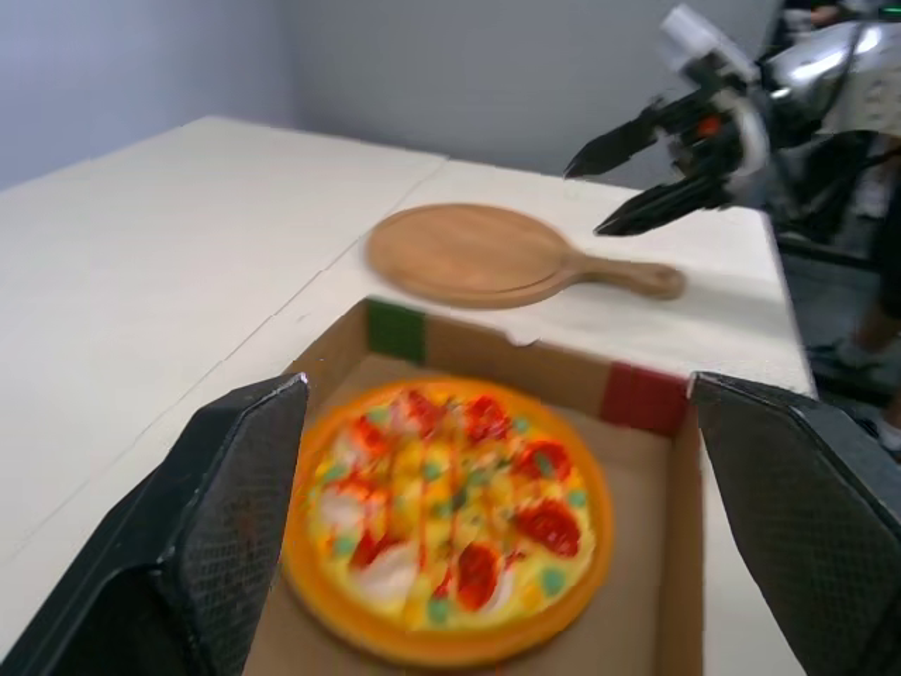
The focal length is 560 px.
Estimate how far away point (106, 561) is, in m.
0.06
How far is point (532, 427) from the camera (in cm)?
31.7
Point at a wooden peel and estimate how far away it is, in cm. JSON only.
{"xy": [455, 254], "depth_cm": 51.5}
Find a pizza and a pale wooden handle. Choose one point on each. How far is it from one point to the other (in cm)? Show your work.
Pizza: at (452, 507), depth ≈ 27.1 cm
Pale wooden handle: at (655, 280), depth ≈ 48.4 cm
Offset across the image ≈ 22.0 cm
Depth offset = 48.4 - 27.1 = 21.3 cm
Total distance = √(offset across the image² + depth offset²) = √(22.0² + 21.3²) = 30.6 cm
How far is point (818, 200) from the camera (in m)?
0.38
